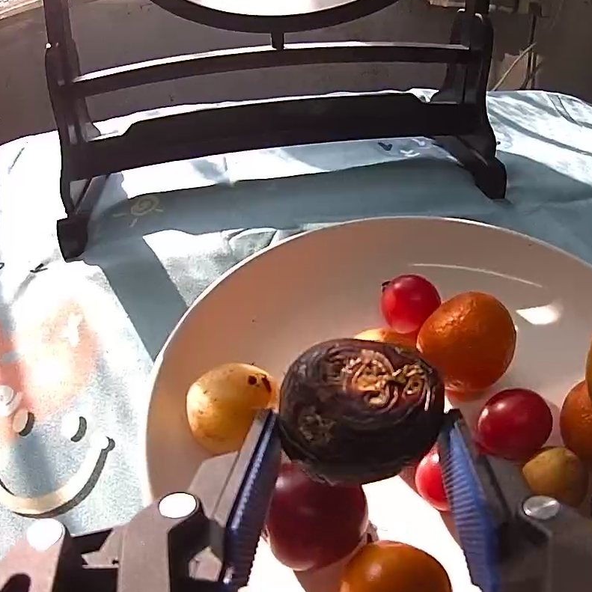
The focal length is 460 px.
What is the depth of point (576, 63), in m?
1.015
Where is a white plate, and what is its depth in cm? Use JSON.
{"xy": [310, 288], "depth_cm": 24.6}
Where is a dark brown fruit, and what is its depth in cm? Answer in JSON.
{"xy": [359, 406], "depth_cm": 11.1}
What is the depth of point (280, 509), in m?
0.134
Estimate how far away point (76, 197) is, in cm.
29.7
